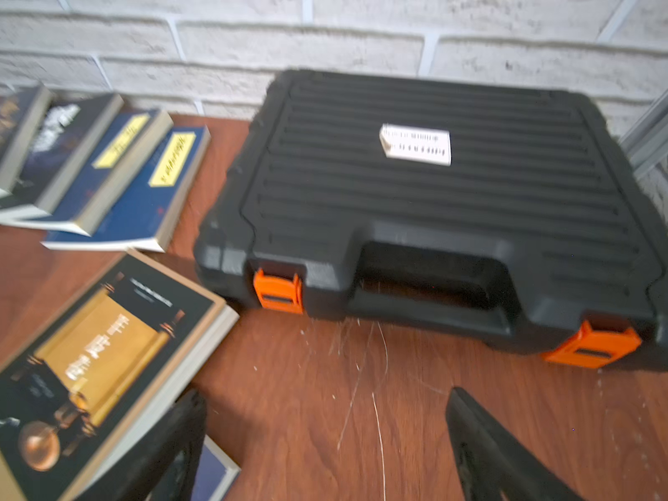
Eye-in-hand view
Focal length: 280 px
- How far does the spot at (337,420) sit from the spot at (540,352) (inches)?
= 6.2
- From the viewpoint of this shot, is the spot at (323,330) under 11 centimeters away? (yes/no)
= No
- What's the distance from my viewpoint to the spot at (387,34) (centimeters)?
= 29.6
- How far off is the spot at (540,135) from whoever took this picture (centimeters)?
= 25.9
